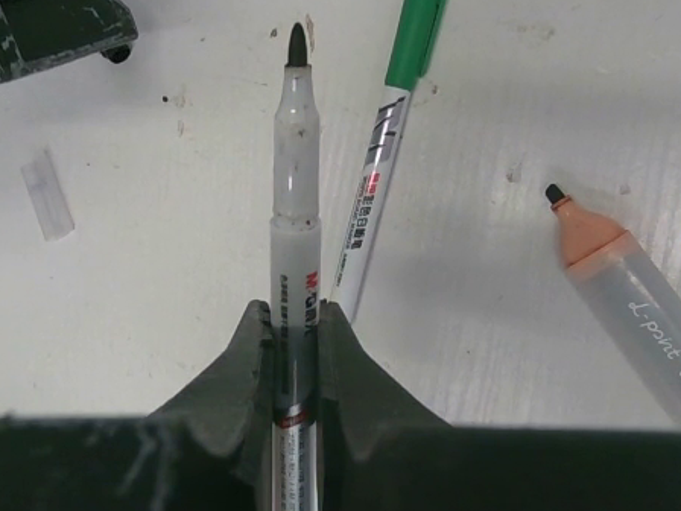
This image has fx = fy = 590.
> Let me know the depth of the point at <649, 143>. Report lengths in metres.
Depth: 0.199 m.
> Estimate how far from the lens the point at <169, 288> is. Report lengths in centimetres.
Looks like 27.3 cm.
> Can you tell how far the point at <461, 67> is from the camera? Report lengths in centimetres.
It's about 21.7 cm away.
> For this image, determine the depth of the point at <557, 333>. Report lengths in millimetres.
It's roughly 215 mm from the lens.
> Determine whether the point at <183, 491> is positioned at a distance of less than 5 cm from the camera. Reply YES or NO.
YES
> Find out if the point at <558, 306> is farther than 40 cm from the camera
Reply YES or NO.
NO
